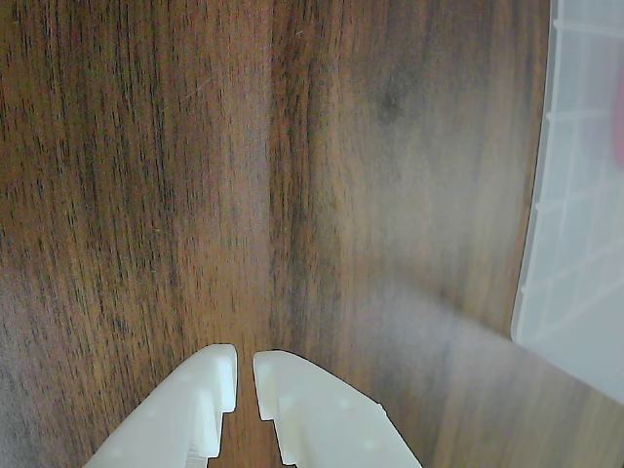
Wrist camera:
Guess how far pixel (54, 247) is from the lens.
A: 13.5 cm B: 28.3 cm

A

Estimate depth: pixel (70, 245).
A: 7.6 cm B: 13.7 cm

B

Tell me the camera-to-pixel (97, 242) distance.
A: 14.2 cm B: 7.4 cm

A

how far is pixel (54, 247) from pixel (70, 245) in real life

0.6 cm

